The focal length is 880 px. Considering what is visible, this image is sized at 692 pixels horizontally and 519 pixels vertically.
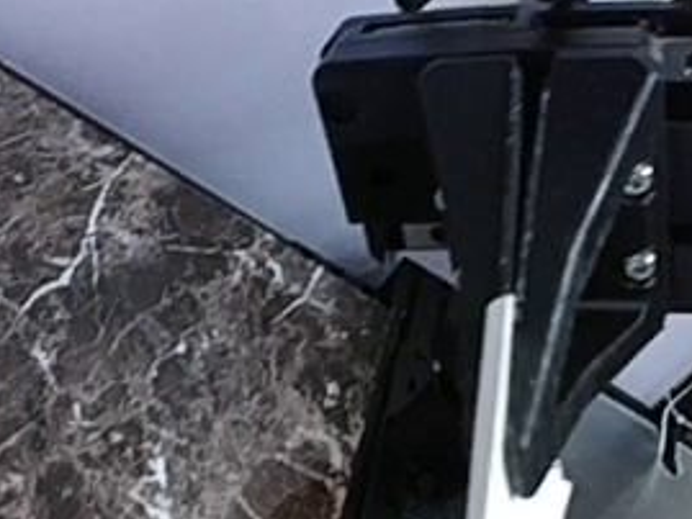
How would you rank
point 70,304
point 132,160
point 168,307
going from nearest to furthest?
point 70,304 < point 168,307 < point 132,160

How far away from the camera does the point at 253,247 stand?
0.654 meters

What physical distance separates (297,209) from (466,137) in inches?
23.32

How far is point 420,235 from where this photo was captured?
21.3cm

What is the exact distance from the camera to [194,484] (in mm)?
471

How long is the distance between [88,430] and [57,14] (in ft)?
1.286

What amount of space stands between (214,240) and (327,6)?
0.194m

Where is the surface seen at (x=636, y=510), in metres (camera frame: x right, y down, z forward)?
(0.233, 0.202, 0.666)

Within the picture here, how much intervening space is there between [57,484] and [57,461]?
0.046 ft

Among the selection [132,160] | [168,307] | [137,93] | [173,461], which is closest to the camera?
[173,461]

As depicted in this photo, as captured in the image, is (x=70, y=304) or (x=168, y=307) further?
(x=168, y=307)

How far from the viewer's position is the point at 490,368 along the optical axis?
131 millimetres

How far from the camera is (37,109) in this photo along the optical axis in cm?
63.2

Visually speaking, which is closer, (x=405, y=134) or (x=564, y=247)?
(x=564, y=247)

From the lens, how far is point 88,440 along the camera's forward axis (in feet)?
1.487

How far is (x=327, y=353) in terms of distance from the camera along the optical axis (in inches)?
24.07

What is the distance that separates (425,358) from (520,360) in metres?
0.528

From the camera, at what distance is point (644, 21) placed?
17.1cm

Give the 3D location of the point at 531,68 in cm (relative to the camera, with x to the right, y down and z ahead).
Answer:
(3.5, -3.7, 16.5)

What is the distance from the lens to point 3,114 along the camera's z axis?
1.983 ft

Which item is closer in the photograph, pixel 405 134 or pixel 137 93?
pixel 405 134

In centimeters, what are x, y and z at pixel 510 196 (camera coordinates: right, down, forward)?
(2.8, -1.1, 14.7)

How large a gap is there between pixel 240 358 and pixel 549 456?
44.0 cm
